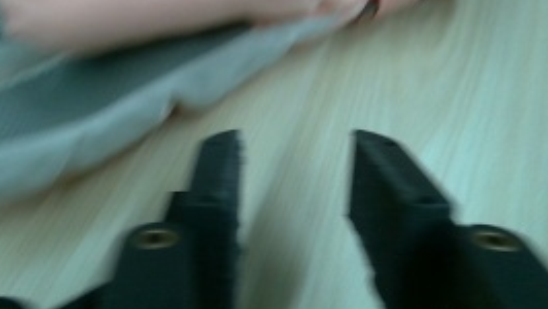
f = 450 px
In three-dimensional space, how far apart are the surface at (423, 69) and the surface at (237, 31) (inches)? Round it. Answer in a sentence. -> Measured point to point, the surface at (423, 69) and the surface at (237, 31) are 3 inches apart.
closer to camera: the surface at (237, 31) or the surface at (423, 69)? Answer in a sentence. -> In the comparison between the surface at (237, 31) and the surface at (423, 69), the closer to the camera is the surface at (237, 31).
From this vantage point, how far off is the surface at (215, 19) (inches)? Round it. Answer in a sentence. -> From the look of it, the surface at (215, 19) is 5 inches from the camera.
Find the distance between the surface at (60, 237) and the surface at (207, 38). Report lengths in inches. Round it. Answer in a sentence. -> The estimated distance from the surface at (207, 38) to the surface at (60, 237) is 3 inches.
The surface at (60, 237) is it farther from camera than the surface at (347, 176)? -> no
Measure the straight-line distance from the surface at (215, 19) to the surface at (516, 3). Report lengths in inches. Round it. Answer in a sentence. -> A straight line from the surface at (215, 19) to the surface at (516, 3) would be 6 inches long.
